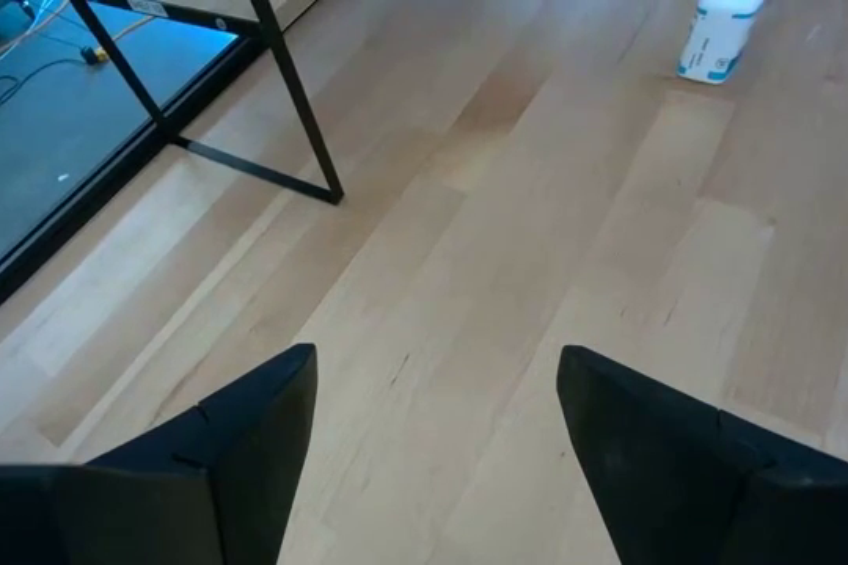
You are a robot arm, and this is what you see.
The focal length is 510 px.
**need to line up on the white-capped bottle near (726, 24), how much each way
Roughly is fine. Say it as you would aloud.**
two hundred twenty-three millimetres to the right; one hundred eight millimetres up

